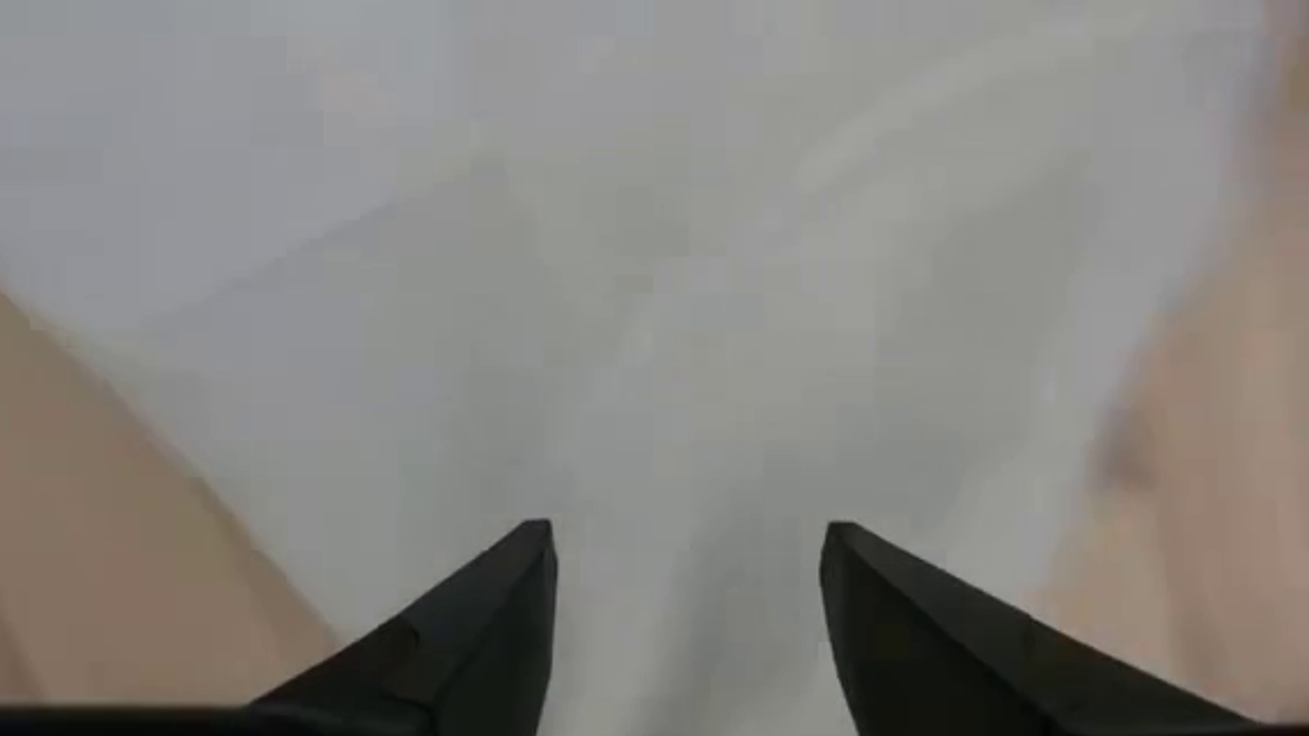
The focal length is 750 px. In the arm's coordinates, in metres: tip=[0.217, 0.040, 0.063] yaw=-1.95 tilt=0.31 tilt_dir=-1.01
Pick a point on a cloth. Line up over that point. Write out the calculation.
Cloth: pixel (691, 276)
Going straight down, the gripper lands at: (612, 463)
Offset right in the image ≈ 0.018 m
Offset up in the image ≈ 0.043 m
Image right, in the arm's axes = (cos(yaw), sin(yaw)) = (cos(-1.95), sin(-1.95)) = (-0.370, -0.929)
Image up, in the arm's axes = (-sin(yaw), cos(yaw)) = (0.929, -0.370)
Move = offset right * image right + offset up * image up = 0.018 * (-0.370, -0.929) + 0.043 * (0.929, -0.370) = (0.033, -0.033) m
Target = tip + move = (0.217, 0.040) + (0.033, -0.033) = (0.250, 0.007) m
Length of the move = sqrt(0.033^2 + (-0.033)^2) = 0.047 m
Already lined up (within 0.02 m)? 0.047 >= 0.02, so no
